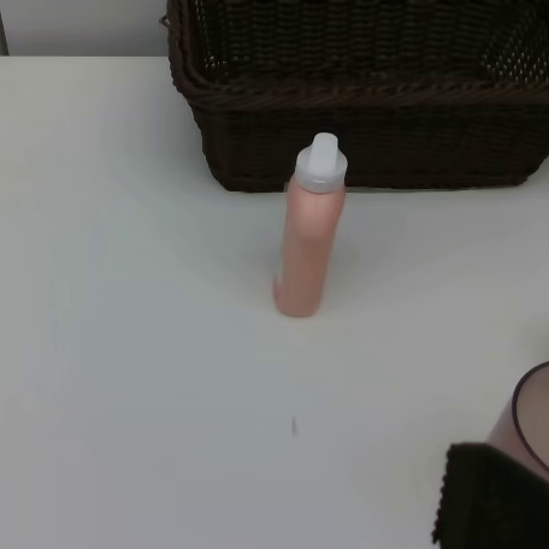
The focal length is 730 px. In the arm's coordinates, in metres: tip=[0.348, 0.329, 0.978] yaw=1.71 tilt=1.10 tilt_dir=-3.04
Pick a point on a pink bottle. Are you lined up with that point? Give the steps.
Pink bottle: pixel (311, 235)
Spot straight below the gripper: below the picture
Error right in the picture ~ 0.085 m
Error up in the picture ~ 0.231 m
Picture right, in the arm's axes = (cos(yaw), sin(yaw)) = (cos(1.71), sin(1.71)) = (-0.139, 0.990)
Picture up, in the arm's axes = (-sin(yaw), cos(yaw)) = (-0.990, -0.139)
Move = error right * picture right + error up * picture up = 0.085 * (-0.139, 0.990) + 0.231 * (-0.990, -0.139) = (-0.241, 0.052) m
New position = tip + move = (0.348, 0.329) + (-0.241, 0.052) = (0.107, 0.381) m
Distance to move = sqrt((-0.241)**2 + 0.052**2) = 0.247 m
Lined up (within 0.02 m)? 0.247 >= 0.02, so no
